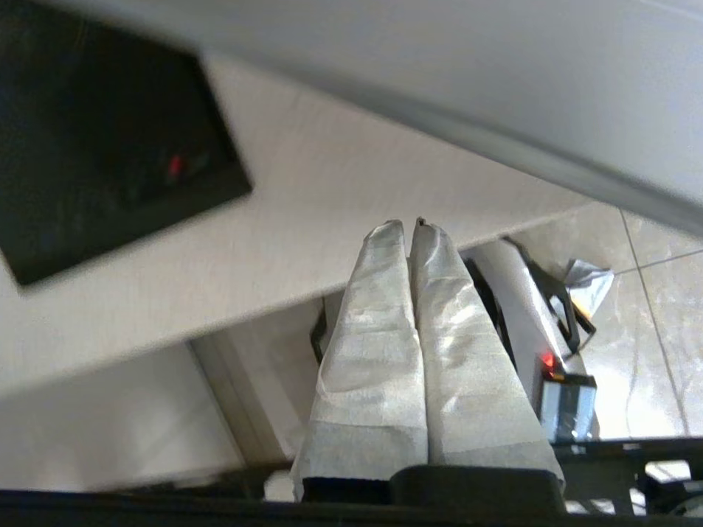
| the spot at pixel (x=74, y=127) z distance from camera (inches) | 16.6 |
| the spot at pixel (x=237, y=300) z distance from camera (inches) | 17.0 |
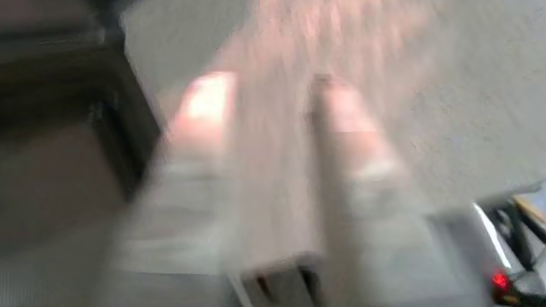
| the spot at pixel (x=508, y=121) z distance from camera (inches) | 13.0 |
| the spot at pixel (x=119, y=7) z distance from camera (inches) | 15.2 |
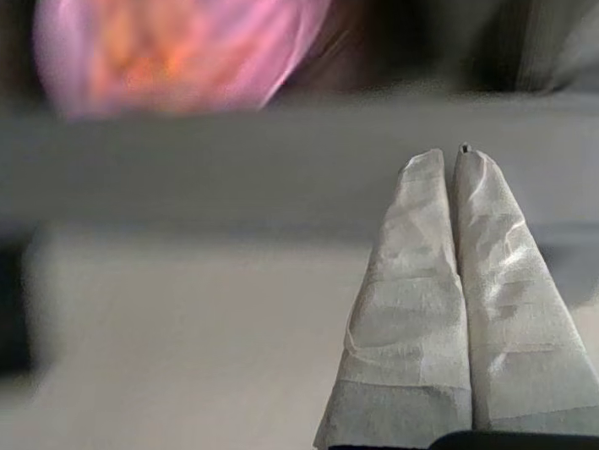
| the spot at pixel (x=68, y=315) z distance from camera (inches) | 18.5 |
| the spot at pixel (x=100, y=374) z distance from camera (inches) | 18.2 |
